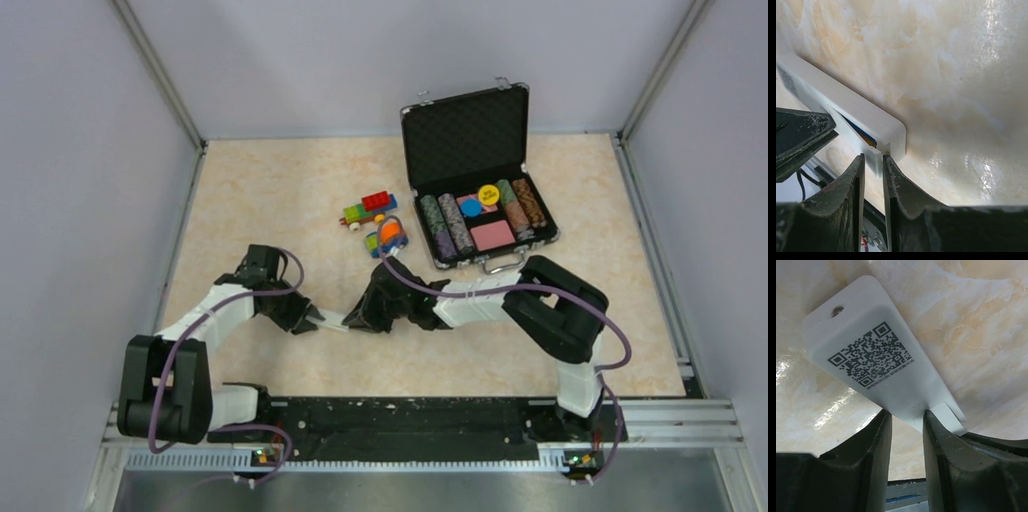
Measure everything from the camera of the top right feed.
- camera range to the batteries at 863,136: 148 millimetres.
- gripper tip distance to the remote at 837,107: 44 millimetres.
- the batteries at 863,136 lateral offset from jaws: Left: 7 millimetres.
